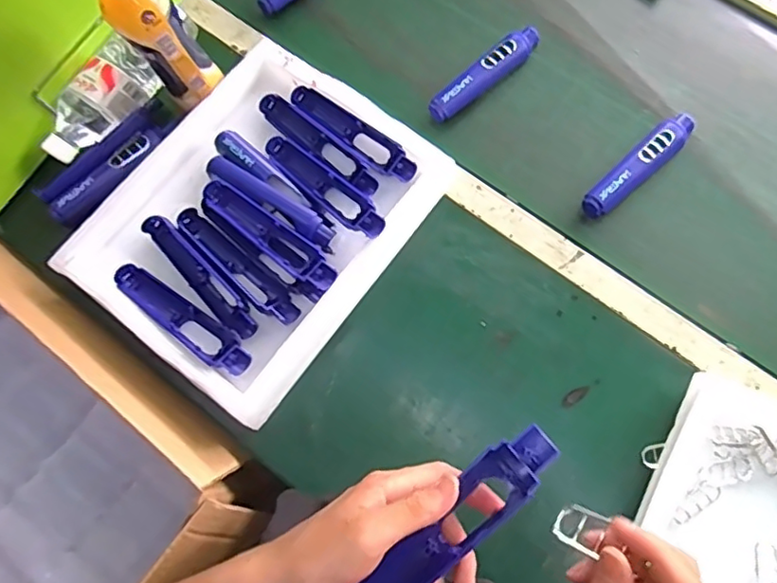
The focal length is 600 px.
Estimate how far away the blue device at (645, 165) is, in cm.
69.7
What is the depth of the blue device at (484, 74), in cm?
73.8
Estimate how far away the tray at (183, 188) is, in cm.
66.1
